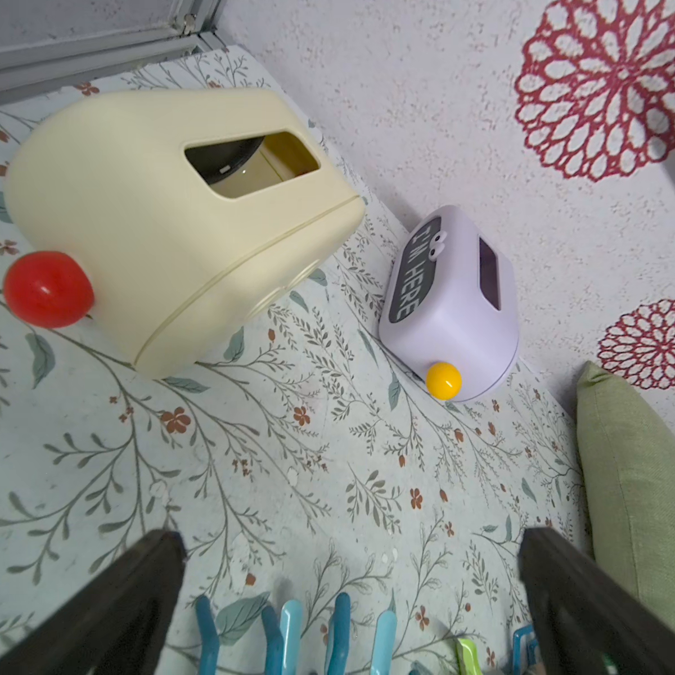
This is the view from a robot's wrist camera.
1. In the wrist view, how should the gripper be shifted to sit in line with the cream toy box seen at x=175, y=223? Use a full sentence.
Centering the claw on the cream toy box means moving it 3.0 in left and 2.2 in up.
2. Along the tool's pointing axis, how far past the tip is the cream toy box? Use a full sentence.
For the fingertips to be even with the cream toy box, the arm must advance 3.8 in.
